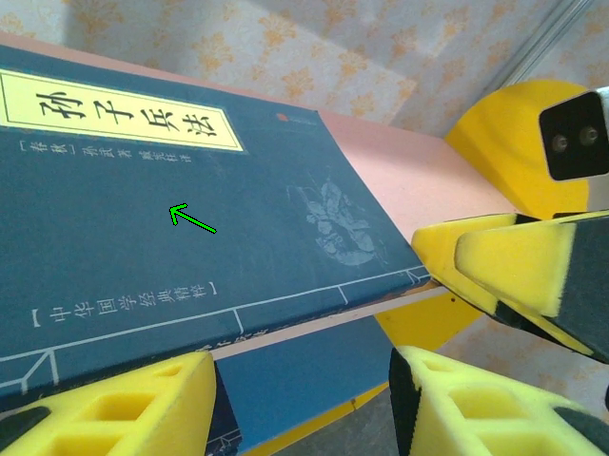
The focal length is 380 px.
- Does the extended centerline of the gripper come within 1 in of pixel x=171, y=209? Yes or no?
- no
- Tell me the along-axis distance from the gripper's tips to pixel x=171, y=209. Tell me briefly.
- About 1.8 in along the axis.
